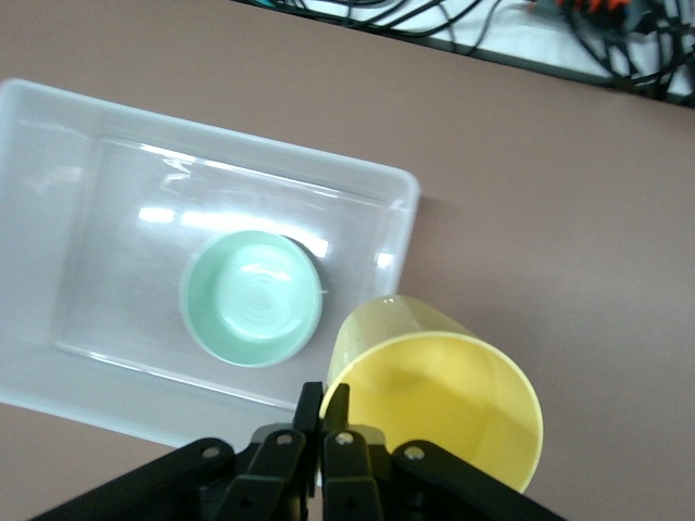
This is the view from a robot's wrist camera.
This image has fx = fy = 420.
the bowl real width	135 mm.
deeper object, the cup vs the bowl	The bowl.
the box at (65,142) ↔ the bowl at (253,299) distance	221 mm.
